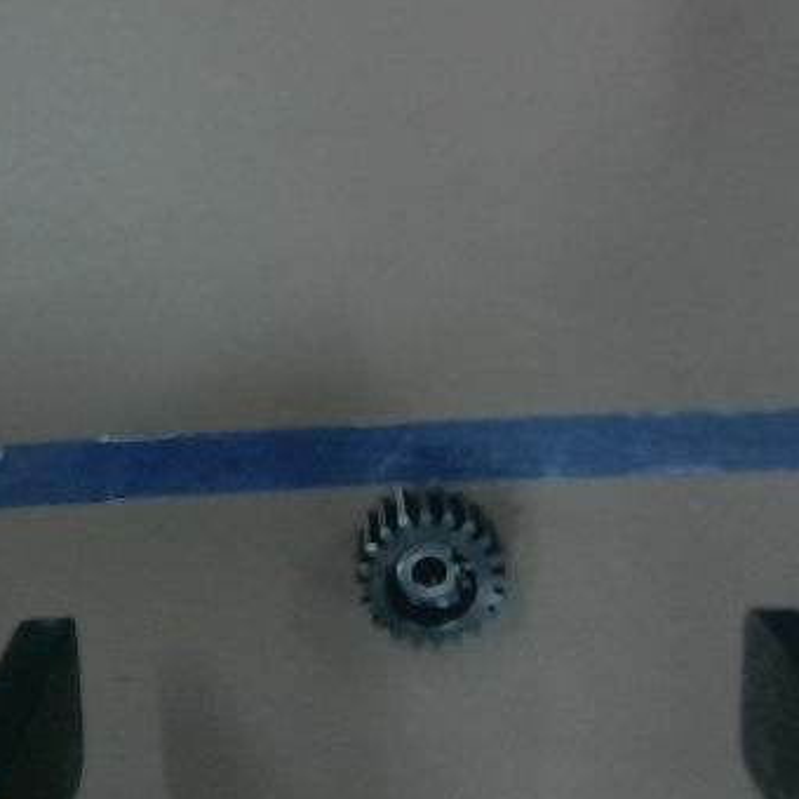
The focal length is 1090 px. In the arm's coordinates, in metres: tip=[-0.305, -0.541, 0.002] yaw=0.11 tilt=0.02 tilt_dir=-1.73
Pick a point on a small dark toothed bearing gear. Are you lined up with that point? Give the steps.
Small dark toothed bearing gear: pixel (431, 548)
Where the gripper would land: (402, 631)
Gap right in the image ≈ 0.005 m
Gap up in the image ≈ 0.012 m
Image right, in the arm's axes = (cos(yaw), sin(yaw)) = (cos(0.11), sin(0.11)) = (0.994, 0.110)
Image up, in the arm's axes = (-sin(yaw), cos(yaw)) = (-0.110, 0.994)
Move = gap right × image right + gap up × image up = 0.005 × (0.994, 0.110) + 0.012 × (-0.110, 0.994) = (0.004, 0.012) m
New position = tip + move = (-0.305, -0.541) + (0.004, 0.012) = (-0.301, -0.529) m
Distance to move = √(0.004² + 0.012²) = 0.013 m
Lined up (within 0.02 m)? 0.013 < 0.02, so yes
